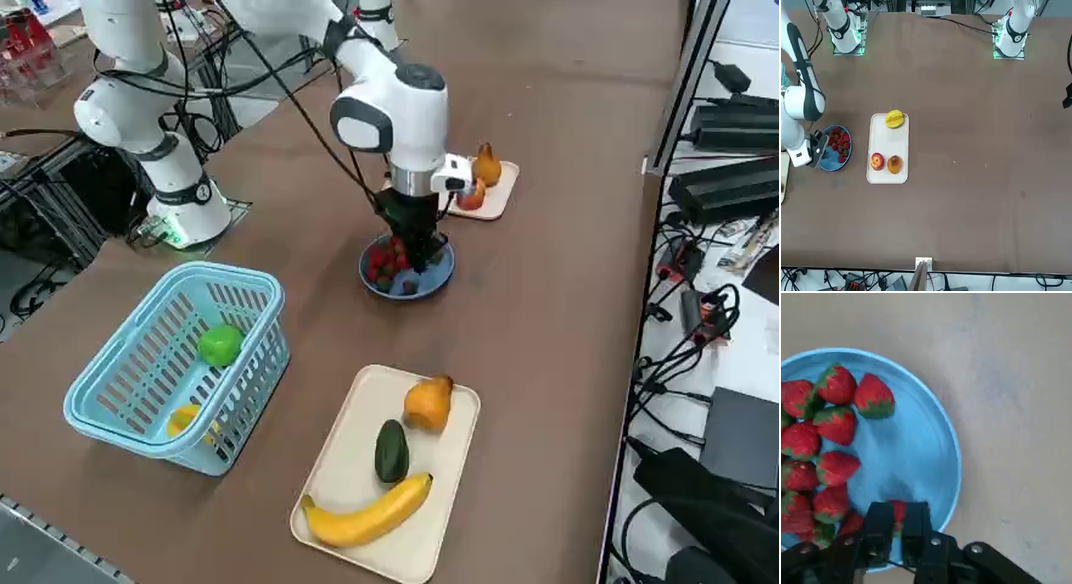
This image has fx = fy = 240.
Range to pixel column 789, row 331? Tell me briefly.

The distance between the lens and pixel column 789, row 331 is 194 millimeters.

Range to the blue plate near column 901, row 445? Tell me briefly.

The distance between the lens and the blue plate near column 901, row 445 is 208 millimeters.

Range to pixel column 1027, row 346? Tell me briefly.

The distance between the lens and pixel column 1027, row 346 is 196 millimeters.

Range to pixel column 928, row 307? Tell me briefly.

The distance between the lens and pixel column 928, row 307 is 191 millimeters.

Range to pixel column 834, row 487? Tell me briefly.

The distance between the lens and pixel column 834, row 487 is 200 millimeters.

